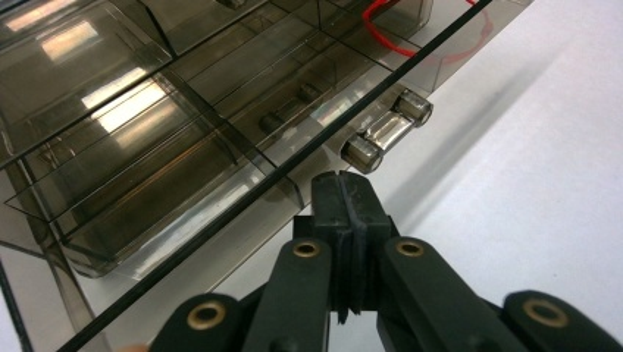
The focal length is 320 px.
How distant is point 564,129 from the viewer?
0.162 m

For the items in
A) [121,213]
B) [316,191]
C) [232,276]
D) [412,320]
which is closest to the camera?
[412,320]

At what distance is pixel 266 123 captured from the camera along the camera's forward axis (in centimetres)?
18.2

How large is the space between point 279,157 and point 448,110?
0.097 m

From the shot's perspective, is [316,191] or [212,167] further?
[212,167]

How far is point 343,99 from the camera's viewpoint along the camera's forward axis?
0.612 ft

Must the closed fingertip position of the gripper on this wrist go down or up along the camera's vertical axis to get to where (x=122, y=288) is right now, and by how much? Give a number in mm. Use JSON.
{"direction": "down", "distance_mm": 38}

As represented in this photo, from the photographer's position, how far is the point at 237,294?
0.410 ft

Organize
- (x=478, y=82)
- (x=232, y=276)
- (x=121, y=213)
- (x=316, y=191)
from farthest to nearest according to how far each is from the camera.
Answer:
(x=478, y=82) → (x=121, y=213) → (x=232, y=276) → (x=316, y=191)

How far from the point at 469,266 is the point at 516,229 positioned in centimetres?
2.8

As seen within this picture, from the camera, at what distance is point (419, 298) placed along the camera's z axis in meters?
0.056

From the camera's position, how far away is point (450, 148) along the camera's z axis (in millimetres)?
163

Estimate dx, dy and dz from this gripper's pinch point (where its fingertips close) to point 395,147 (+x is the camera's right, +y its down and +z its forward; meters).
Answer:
(0.035, -0.023, 0.053)

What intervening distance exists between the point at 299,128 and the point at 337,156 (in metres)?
0.075

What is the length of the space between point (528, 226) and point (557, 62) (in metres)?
0.112

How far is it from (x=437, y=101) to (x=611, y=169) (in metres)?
0.086

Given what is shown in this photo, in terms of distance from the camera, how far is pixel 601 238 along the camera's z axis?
5.26 inches

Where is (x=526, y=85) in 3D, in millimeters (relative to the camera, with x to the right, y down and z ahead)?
(122, -51, 179)

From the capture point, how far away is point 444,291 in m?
0.057

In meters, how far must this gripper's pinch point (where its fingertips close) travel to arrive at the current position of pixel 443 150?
0.079

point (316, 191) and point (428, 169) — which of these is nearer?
point (316, 191)

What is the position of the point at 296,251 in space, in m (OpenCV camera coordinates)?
(-0.003, 0.016, 0.069)

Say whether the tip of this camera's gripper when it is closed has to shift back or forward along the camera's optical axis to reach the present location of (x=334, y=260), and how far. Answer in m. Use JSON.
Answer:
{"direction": "back", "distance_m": 0.038}

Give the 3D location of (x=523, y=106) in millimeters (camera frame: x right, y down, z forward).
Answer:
(115, -38, 172)

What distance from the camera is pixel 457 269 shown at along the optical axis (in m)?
0.134

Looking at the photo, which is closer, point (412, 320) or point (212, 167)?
point (412, 320)

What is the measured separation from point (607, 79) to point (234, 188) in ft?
0.694
